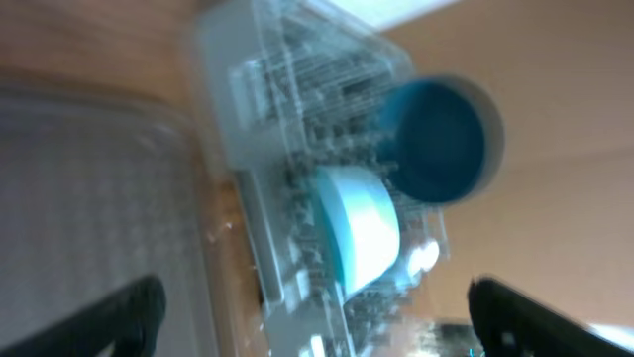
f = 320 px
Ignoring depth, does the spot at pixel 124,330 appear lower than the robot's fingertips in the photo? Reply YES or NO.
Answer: YES
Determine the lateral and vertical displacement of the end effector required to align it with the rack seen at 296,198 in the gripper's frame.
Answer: left 2 cm, down 9 cm
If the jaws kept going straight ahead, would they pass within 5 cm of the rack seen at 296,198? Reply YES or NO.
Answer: NO
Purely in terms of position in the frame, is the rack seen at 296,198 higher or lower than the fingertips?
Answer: higher
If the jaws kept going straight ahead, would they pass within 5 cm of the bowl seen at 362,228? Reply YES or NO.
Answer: NO
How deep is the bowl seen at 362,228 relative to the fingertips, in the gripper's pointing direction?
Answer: 18 cm
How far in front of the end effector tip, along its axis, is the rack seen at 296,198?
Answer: 21 cm
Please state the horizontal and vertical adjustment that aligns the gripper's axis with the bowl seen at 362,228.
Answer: right 4 cm, down 10 cm
